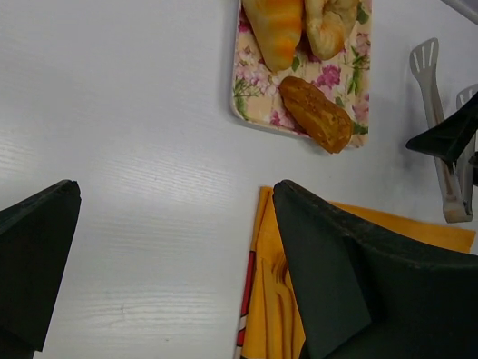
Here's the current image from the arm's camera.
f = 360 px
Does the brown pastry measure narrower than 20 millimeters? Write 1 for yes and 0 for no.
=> 0
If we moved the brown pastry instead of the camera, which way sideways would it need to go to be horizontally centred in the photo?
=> Left
